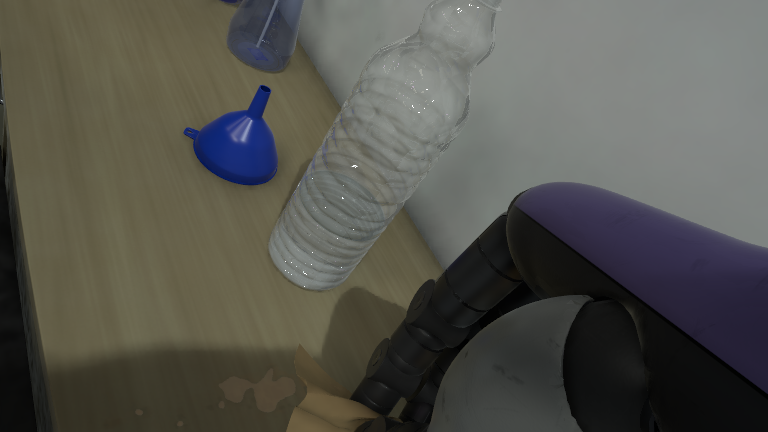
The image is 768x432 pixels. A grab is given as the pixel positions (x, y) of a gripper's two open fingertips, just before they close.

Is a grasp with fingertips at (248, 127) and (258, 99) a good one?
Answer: Yes

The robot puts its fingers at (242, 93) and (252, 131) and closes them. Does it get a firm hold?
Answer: Yes

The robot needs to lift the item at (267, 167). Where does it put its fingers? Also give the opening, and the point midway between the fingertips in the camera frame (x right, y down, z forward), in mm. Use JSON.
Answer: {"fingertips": [[227, 108], [279, 118]], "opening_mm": 55, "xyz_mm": [-130, -102, 484]}

